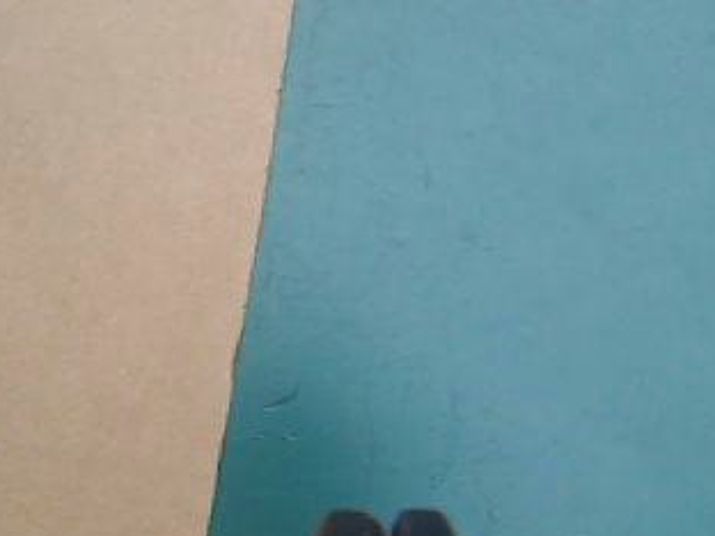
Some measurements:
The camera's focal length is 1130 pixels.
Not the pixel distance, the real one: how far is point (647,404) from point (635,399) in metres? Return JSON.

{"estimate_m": 0.003}

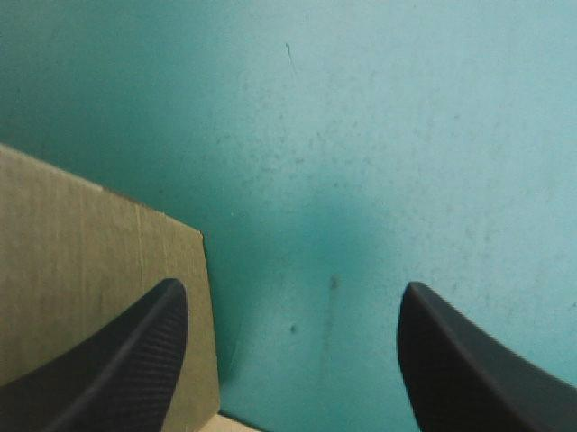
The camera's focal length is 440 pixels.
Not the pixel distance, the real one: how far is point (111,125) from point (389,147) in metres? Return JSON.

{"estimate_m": 0.170}

